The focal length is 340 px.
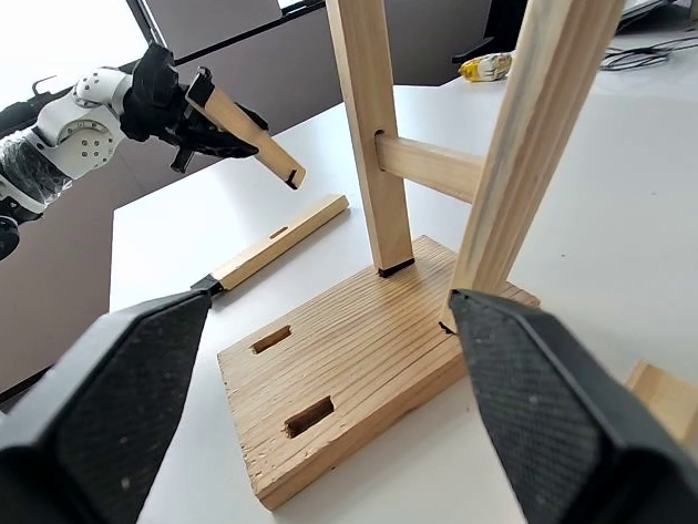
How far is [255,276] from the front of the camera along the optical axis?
408 millimetres

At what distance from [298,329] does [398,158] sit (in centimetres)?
15.9

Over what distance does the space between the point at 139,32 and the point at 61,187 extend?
1116 mm

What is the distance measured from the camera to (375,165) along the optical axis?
26.3 centimetres

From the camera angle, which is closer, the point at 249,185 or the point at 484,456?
the point at 484,456

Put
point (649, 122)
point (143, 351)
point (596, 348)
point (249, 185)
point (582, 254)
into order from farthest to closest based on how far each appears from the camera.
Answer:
point (249, 185)
point (649, 122)
point (582, 254)
point (596, 348)
point (143, 351)

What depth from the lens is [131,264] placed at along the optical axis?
1.749 feet

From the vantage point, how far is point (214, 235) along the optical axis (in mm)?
528

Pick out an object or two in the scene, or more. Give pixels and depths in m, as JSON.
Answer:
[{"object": "short black-tipped crossbar", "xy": [250, 137], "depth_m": 0.321}]

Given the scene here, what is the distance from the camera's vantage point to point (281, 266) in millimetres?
409

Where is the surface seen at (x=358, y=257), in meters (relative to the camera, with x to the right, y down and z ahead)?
(0.010, -0.005, 0.383)

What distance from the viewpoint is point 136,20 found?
3.678 feet

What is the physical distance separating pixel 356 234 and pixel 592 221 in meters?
0.241

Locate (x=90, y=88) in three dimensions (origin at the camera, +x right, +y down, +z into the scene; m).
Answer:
(-0.253, -0.170, 0.331)

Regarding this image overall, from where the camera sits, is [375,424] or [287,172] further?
[287,172]

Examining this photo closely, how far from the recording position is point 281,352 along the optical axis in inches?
10.71

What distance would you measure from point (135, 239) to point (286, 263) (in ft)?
1.207

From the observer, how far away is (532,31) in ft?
0.413
